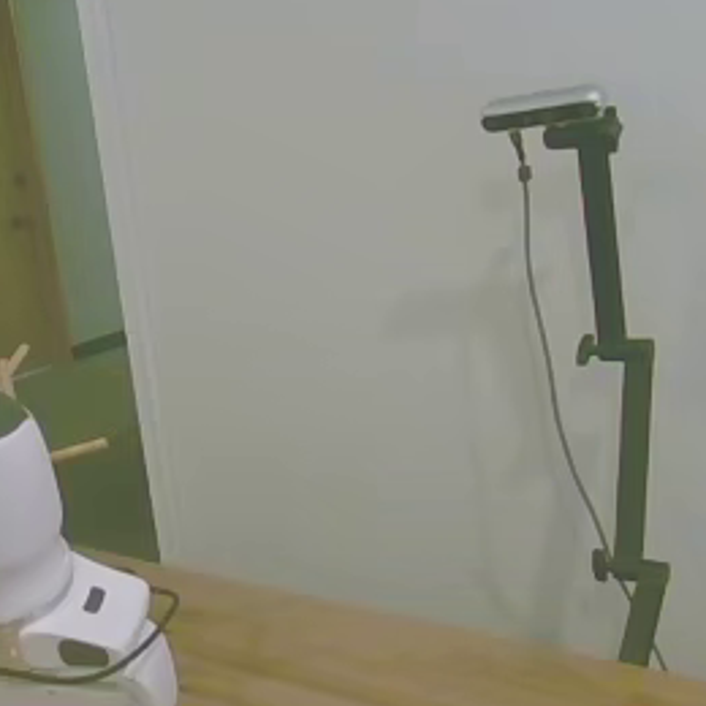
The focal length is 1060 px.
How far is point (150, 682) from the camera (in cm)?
67.8
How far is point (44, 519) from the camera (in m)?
0.624
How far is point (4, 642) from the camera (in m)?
0.653
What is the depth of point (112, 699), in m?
0.703
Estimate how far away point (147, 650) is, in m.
0.687
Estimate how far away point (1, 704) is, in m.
0.731
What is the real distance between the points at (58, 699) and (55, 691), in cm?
0.8
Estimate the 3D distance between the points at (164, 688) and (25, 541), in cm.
15.2
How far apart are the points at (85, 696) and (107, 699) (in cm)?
1.5
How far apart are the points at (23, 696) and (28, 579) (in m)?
0.125
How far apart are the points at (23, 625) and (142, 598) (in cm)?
8.1
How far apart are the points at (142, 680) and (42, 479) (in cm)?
15.4
